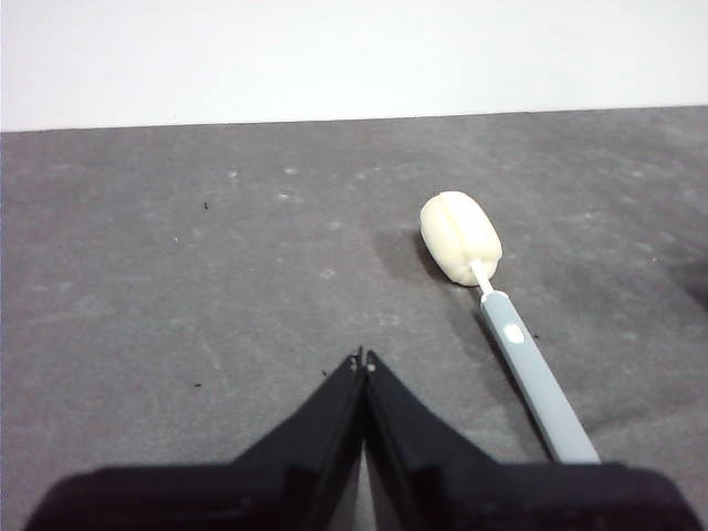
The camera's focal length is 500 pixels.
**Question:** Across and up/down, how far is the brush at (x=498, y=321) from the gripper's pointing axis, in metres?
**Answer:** 0.089m to the right, 0.077m down

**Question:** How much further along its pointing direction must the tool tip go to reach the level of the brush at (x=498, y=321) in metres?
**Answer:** 0.180m

